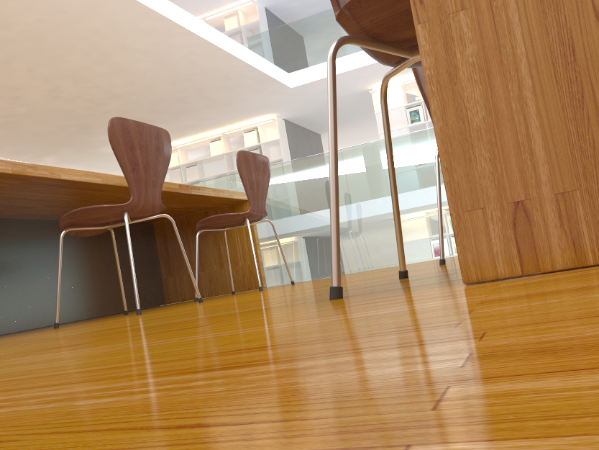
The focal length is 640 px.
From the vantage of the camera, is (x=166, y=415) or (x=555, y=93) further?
(x=555, y=93)

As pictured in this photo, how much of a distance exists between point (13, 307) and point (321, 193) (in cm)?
189

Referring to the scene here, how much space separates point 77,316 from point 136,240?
0.76 meters

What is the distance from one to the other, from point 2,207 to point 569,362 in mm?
2943

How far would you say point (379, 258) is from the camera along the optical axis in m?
3.86

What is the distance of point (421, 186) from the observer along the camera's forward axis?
150 inches

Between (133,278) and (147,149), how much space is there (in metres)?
0.50

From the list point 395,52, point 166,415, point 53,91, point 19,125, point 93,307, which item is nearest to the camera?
point 166,415

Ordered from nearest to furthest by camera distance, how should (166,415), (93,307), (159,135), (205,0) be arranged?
(166,415), (159,135), (93,307), (205,0)

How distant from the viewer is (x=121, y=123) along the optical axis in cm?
222

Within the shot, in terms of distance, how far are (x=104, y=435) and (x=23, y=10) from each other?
6917 mm

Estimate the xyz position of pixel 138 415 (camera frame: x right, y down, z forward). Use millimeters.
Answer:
(-54, 63, 210)

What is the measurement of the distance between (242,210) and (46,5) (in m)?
3.65

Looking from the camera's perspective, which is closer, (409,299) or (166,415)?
(166,415)

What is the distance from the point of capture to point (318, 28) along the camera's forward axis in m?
9.29

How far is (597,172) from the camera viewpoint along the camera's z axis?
59cm

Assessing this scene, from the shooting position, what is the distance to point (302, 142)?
11671 millimetres

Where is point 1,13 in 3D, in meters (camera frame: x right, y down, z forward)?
(-2.92, -2.07, 6.18)

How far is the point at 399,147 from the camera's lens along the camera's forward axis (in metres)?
3.85

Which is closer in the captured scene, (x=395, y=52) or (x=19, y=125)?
(x=395, y=52)

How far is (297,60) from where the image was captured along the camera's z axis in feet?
30.9

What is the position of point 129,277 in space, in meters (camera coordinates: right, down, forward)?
(-1.05, 0.32, 3.89)

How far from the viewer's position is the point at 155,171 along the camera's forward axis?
238cm
